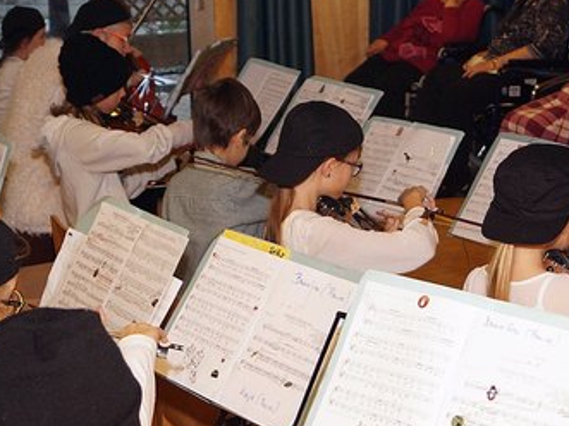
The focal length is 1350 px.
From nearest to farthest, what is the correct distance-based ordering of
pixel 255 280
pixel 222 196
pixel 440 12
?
1. pixel 255 280
2. pixel 222 196
3. pixel 440 12

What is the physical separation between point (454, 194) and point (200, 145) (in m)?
2.68

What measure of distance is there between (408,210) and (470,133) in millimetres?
2718

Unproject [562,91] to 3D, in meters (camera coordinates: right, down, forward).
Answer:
(1.13, -0.49, 5.44)

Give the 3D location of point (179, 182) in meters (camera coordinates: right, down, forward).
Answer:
(-0.25, -0.07, 3.27)

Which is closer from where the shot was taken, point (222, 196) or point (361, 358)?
point (361, 358)

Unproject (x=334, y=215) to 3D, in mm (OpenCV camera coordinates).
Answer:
(112, 6, 3032)

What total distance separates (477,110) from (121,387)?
4.40 m

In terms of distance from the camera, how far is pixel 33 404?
1400 mm

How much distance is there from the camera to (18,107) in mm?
4515

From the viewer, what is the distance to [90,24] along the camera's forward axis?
15.0 ft

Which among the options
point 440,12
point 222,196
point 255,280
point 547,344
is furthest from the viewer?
point 440,12

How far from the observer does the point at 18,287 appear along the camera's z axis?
351cm

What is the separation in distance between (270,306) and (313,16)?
4.68 meters

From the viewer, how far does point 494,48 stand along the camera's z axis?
5.89m

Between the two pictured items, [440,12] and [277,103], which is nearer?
[277,103]

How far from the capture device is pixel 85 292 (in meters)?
2.79

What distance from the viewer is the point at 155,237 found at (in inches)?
106

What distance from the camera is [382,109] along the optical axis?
20.3 feet

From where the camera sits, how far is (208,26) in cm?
698

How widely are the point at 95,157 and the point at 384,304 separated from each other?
198cm

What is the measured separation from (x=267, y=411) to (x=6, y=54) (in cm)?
330

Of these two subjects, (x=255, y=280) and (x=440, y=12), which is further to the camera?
(x=440, y=12)
